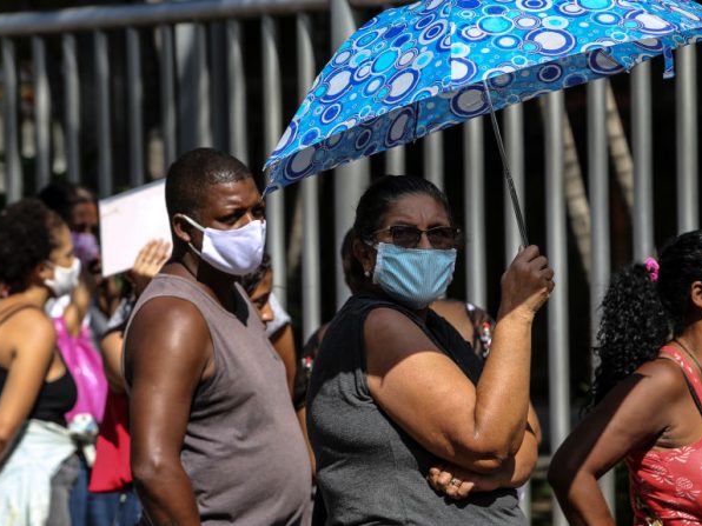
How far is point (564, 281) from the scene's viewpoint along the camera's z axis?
1059 cm

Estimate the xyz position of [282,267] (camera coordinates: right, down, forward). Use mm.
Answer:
(-269, 18, 11599)

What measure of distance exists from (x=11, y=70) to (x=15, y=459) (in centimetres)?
267

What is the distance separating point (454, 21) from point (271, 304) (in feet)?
12.6

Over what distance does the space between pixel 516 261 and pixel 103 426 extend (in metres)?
3.61

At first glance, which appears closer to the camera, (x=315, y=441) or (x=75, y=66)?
(x=315, y=441)

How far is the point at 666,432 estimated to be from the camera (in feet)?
25.0

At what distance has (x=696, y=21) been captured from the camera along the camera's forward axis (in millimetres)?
6876

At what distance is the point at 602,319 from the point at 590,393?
212mm

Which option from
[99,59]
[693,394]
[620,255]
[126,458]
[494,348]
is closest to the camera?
[494,348]

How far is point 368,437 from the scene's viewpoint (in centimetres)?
648

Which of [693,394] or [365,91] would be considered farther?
[693,394]

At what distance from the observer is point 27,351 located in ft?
33.6

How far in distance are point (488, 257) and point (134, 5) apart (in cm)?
1517

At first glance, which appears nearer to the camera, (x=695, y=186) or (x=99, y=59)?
(x=695, y=186)

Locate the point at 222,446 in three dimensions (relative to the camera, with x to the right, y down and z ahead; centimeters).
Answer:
(-32, 45, 731)

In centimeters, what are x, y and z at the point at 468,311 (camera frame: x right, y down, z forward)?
(37, 15, 943)

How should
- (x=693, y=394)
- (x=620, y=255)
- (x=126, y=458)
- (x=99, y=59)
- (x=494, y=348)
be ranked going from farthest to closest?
(x=620, y=255)
(x=99, y=59)
(x=126, y=458)
(x=693, y=394)
(x=494, y=348)

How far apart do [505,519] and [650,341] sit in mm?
1662

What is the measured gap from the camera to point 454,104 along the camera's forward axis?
26.1 feet

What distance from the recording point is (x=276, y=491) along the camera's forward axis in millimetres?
7504

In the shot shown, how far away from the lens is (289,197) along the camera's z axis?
19180mm

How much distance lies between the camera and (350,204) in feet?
36.3
